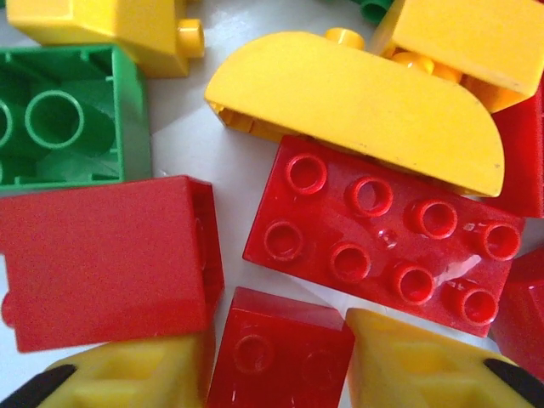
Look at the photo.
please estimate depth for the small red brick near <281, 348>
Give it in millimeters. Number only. 75
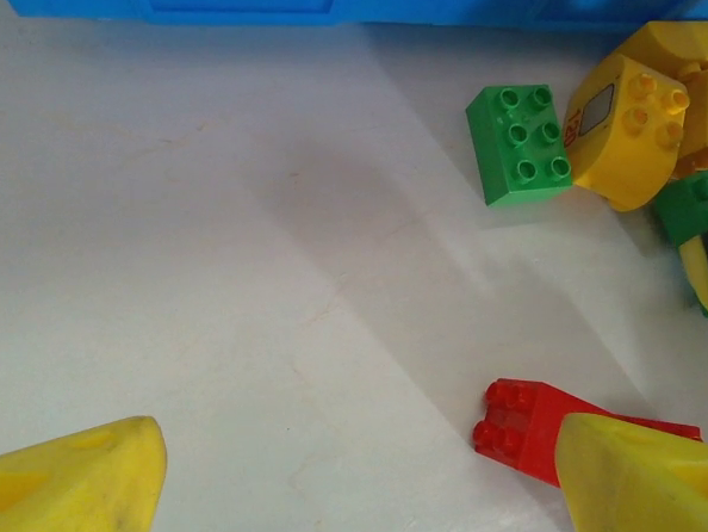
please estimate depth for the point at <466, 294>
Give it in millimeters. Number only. 200
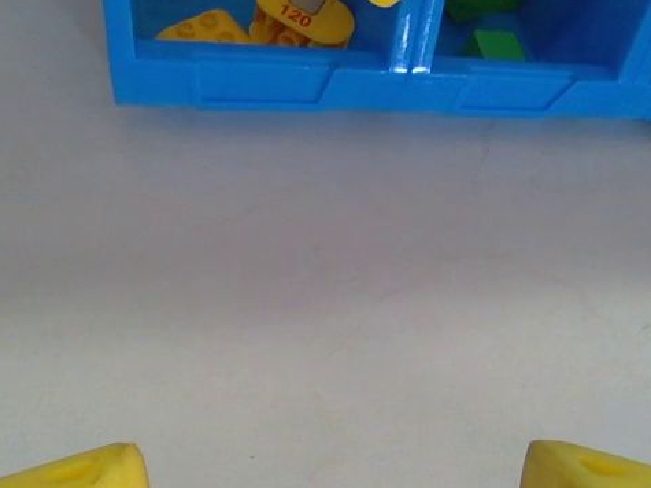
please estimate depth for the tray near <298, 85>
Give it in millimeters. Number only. 286
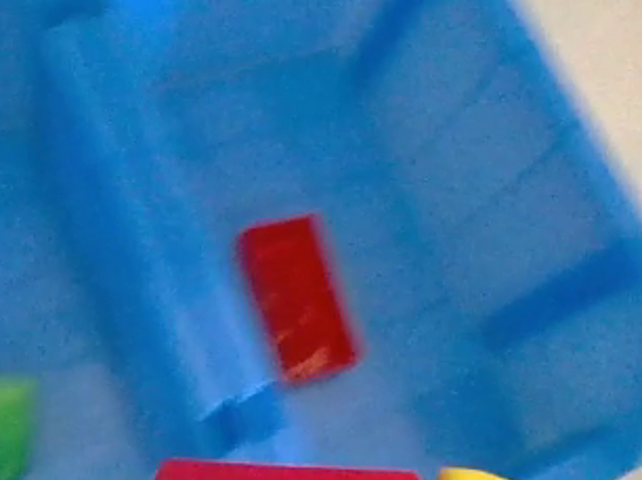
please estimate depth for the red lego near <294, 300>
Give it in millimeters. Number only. 325
